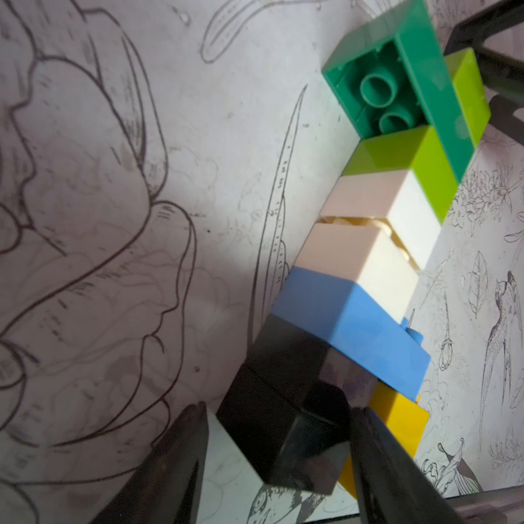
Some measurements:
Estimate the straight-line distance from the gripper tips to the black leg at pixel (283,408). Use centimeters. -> 1.1
